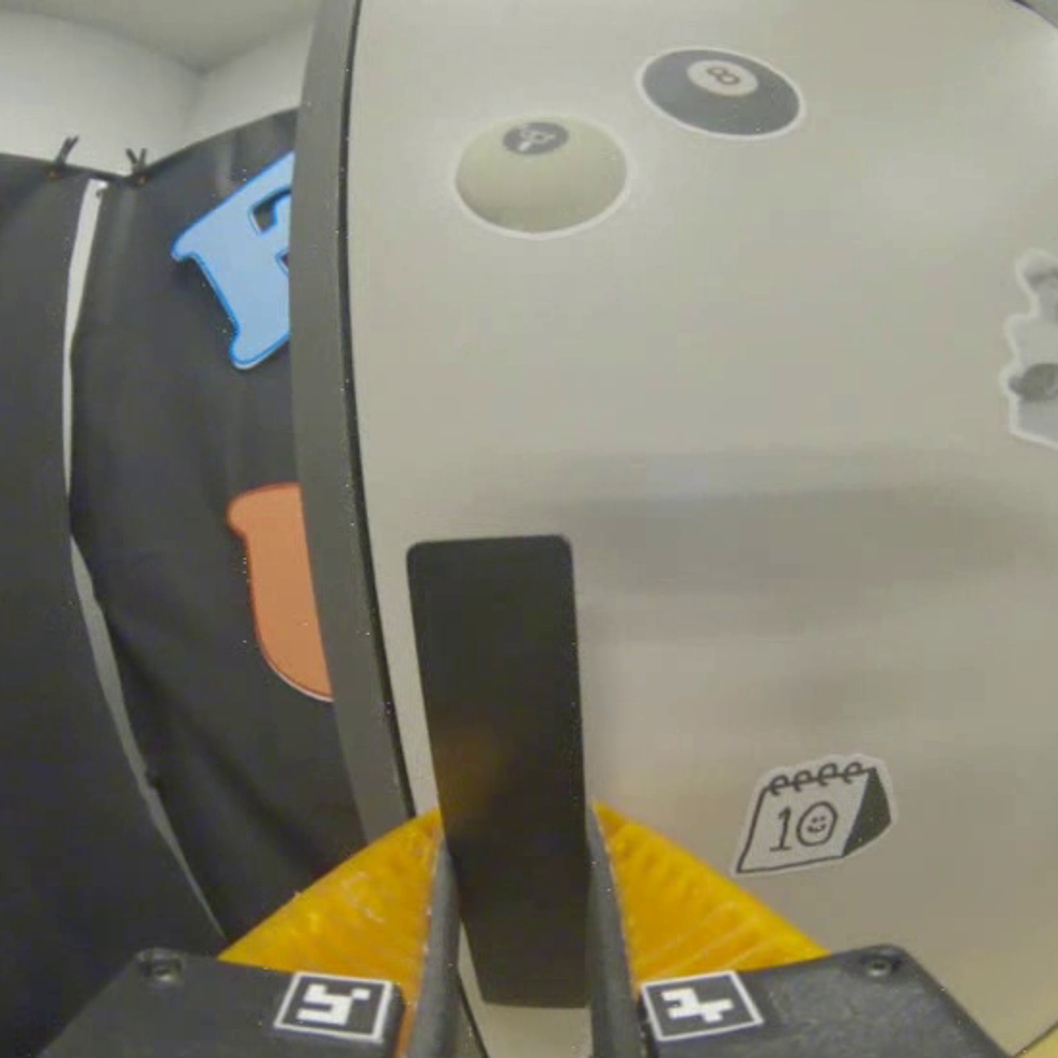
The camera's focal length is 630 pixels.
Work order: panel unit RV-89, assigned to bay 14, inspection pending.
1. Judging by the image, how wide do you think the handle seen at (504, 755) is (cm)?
~3.0 centimetres
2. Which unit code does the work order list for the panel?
RV-89
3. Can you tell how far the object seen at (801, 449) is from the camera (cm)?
~13.1 centimetres
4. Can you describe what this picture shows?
A gripper with yellow-orange parts is at a black vertical strip on a pale metallic panel decorated with stickers, with black cloth and large colored letter shapes to the left.
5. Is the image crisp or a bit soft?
A bit soft, with wide-angle distortion.
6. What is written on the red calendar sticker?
The calendar sticker is grey and white, not red; it reads 10.
